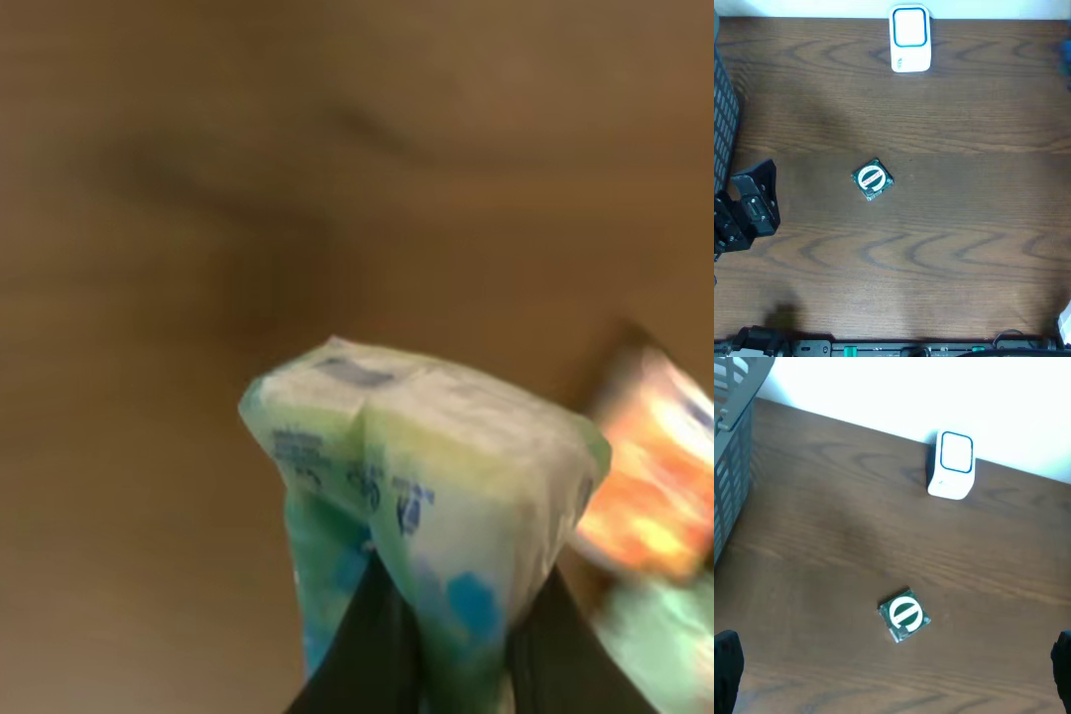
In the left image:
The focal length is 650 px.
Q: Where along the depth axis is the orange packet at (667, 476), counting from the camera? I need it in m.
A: I'd say 0.222 metres.
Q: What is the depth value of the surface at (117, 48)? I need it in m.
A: I'd say 0.224 metres.
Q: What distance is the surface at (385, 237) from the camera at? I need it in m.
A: Around 0.236 metres.
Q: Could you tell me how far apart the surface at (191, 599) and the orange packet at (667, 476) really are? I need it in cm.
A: 16.7 centimetres or so.
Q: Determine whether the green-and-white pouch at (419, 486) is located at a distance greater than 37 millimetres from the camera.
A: Yep.
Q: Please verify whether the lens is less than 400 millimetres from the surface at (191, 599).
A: Yep.
